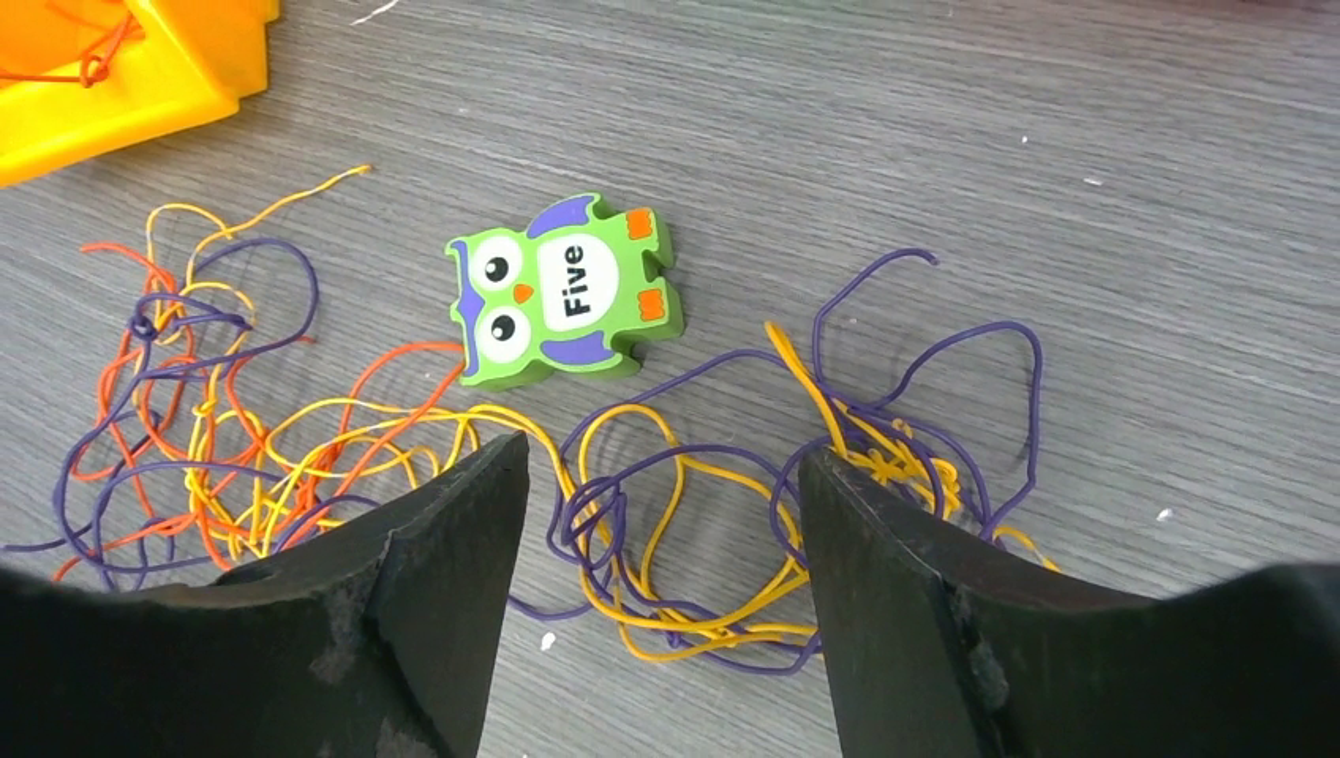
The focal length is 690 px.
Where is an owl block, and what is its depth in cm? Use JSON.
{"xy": [569, 296], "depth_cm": 20.3}
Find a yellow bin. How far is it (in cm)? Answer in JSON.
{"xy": [184, 71], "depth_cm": 22.8}
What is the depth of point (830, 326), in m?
0.200
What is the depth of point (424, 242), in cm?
24.1
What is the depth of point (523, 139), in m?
0.236
